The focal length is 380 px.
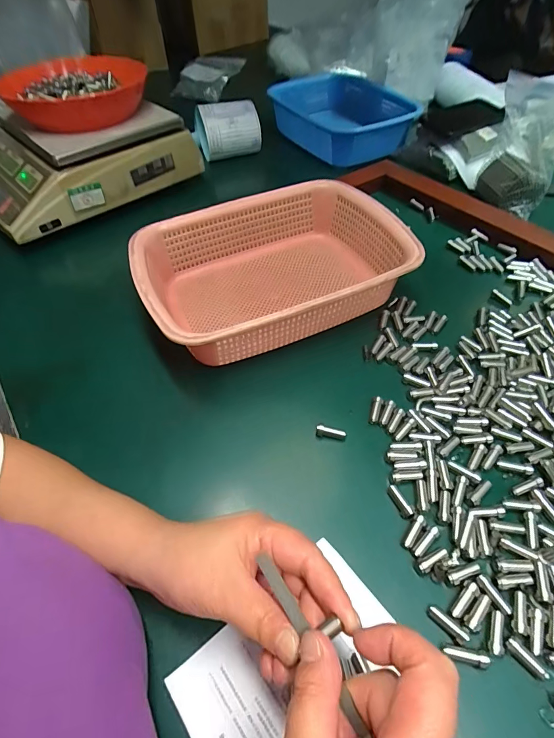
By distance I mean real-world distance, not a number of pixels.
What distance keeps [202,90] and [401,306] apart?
868 millimetres

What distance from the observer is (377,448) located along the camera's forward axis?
34.8cm

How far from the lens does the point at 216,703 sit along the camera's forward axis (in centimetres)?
23.9

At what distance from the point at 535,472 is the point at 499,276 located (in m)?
0.280

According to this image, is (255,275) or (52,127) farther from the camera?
(52,127)

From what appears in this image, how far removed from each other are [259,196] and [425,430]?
1.146 feet

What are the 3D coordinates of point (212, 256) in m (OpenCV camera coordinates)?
(-0.088, -0.153, 0.519)

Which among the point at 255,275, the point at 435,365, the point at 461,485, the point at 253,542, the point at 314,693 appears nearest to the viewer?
the point at 314,693

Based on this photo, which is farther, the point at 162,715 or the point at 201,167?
the point at 201,167

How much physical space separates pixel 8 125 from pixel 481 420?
2.582ft

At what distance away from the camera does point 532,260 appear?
50.2cm

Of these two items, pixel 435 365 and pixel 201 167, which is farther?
pixel 201 167

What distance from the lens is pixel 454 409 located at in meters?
0.366

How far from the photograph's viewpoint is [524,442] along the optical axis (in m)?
0.344

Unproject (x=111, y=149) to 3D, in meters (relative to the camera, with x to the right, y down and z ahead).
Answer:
(-0.243, -0.322, 0.562)

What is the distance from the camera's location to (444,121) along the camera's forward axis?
725mm

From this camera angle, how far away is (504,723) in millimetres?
236

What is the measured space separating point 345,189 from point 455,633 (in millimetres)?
477

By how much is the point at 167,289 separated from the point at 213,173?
420 mm

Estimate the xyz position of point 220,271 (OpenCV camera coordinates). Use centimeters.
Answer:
(-7.7, -13.1, 51.5)

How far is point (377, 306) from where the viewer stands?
1.479ft

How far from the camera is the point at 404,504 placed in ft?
1.014

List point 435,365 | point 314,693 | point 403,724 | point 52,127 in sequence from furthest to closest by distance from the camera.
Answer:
1. point 52,127
2. point 435,365
3. point 314,693
4. point 403,724
